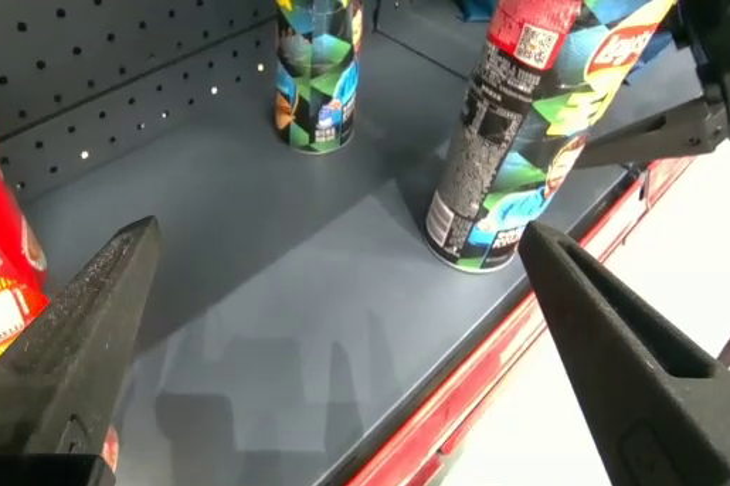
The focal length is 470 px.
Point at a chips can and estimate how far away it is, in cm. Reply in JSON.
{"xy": [566, 44], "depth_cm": 19.4}
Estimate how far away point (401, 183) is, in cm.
37.0
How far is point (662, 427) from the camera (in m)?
0.078
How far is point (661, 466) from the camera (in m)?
0.077
